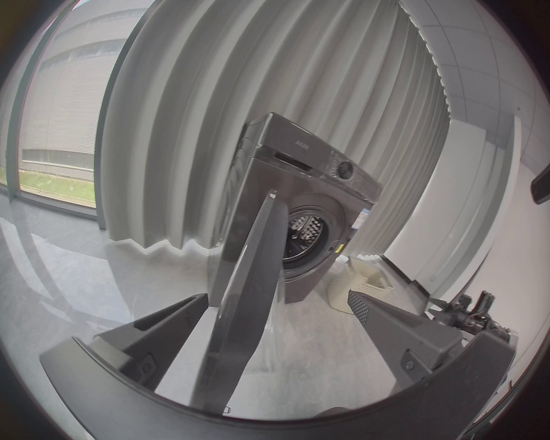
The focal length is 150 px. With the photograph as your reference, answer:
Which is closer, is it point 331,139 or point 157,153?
point 157,153

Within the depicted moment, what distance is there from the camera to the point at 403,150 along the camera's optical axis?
107.4 cm

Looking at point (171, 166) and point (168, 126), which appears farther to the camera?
point (171, 166)

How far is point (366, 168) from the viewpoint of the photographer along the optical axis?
1.069m

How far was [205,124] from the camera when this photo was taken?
56.0 cm

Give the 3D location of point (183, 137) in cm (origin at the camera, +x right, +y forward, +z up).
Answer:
(-41.7, 57.1, 38.3)

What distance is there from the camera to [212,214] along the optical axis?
82.1cm

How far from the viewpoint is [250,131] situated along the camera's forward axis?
481 mm

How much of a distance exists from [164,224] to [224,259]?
1.831 ft

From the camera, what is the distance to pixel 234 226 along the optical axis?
44.4 cm

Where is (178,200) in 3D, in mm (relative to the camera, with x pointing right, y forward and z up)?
(-499, 700, 104)

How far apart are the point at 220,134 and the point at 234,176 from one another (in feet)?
0.959

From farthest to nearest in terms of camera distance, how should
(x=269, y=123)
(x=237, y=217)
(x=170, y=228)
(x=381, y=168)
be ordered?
1. (x=381, y=168)
2. (x=170, y=228)
3. (x=237, y=217)
4. (x=269, y=123)

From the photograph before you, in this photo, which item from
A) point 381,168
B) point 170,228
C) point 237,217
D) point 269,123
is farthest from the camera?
point 381,168

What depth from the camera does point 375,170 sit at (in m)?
1.142

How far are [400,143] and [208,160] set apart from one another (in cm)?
158.2

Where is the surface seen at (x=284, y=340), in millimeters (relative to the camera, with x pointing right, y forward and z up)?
(53, 635, -617)

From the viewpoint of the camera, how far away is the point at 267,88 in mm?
567

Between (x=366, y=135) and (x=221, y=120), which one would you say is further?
(x=366, y=135)

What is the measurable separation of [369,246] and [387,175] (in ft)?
3.359

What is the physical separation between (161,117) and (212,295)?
811mm

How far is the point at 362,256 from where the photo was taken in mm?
1848

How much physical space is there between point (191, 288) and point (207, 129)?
79.9 centimetres
